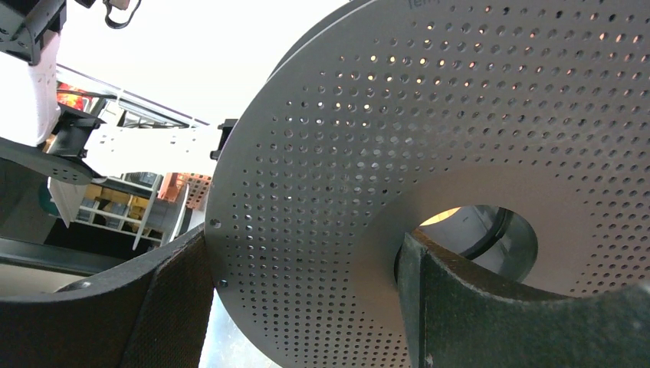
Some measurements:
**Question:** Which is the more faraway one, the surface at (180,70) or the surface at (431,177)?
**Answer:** The surface at (180,70).

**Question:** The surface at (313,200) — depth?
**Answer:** 11 centimetres.

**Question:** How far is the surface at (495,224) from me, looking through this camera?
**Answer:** 14 centimetres.

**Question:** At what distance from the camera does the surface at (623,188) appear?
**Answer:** 11 centimetres.

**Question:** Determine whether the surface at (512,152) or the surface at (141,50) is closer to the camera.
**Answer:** The surface at (512,152).

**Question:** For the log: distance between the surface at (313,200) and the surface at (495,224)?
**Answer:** 8 centimetres.

